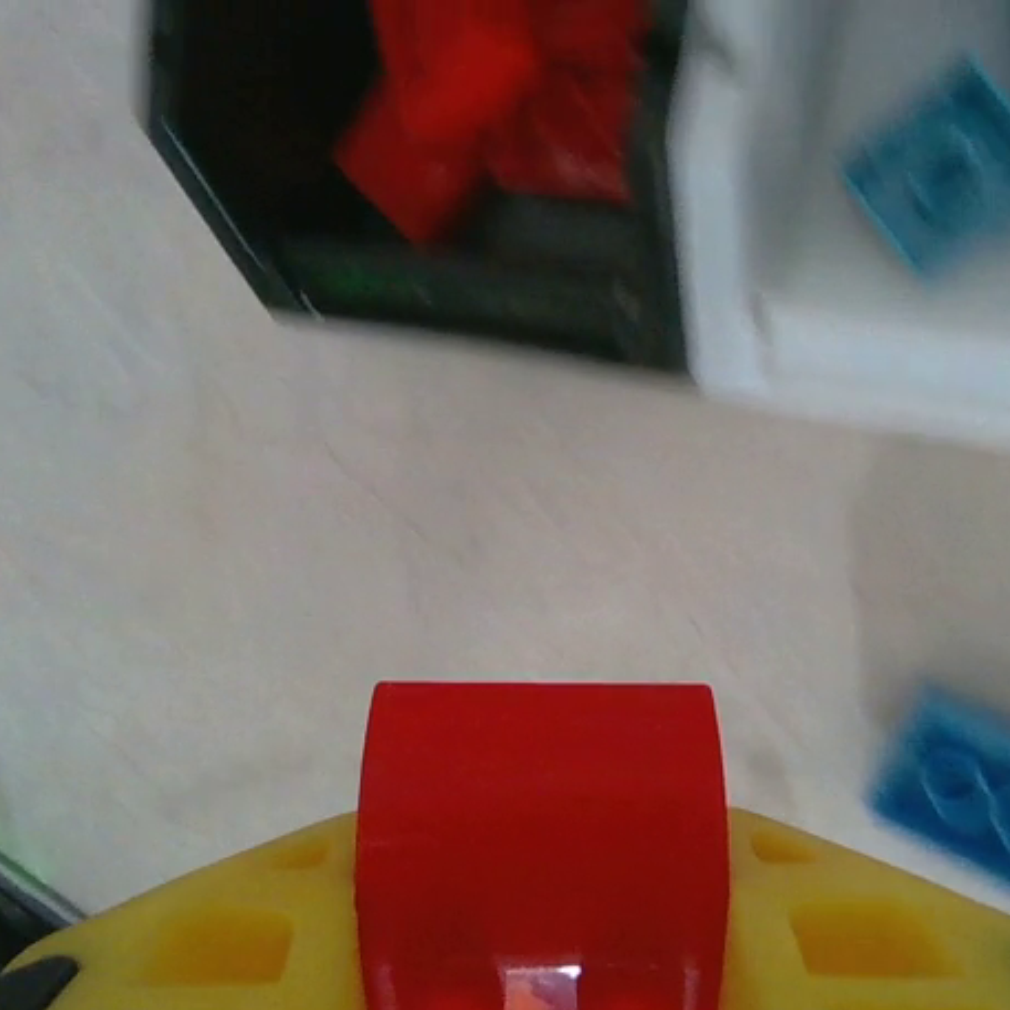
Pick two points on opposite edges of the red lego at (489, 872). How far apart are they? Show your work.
Physical span ~ 3.2 cm
Endpoints: (354, 872), (728, 872)
Span in pixels = 728 - 354 = 374 px
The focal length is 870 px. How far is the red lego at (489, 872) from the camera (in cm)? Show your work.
Distance from the camera = focal length * physical span / span in pixels = 870 * 3.2 / 374 = 7.4 cm
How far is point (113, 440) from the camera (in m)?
0.314
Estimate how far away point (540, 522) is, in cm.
25.2
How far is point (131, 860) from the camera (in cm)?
34.9
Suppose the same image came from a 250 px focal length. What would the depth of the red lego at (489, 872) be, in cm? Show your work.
Distance from the camera = focal length * physical span / span in pixels = 250 * 3.2 / 374 = 2.1 cm
